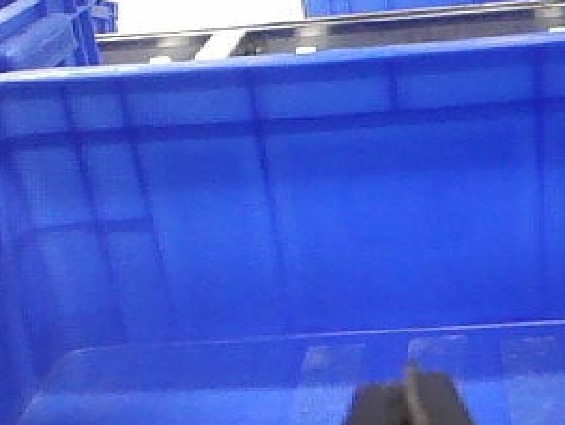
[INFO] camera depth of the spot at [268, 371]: 490 millimeters
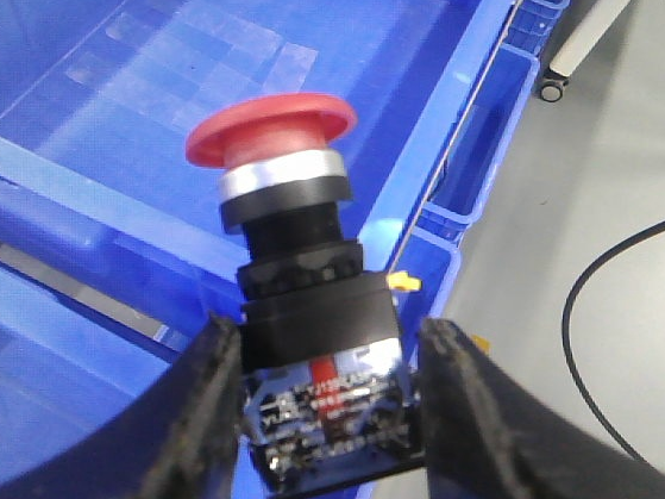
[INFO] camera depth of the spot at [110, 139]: 439 millimeters
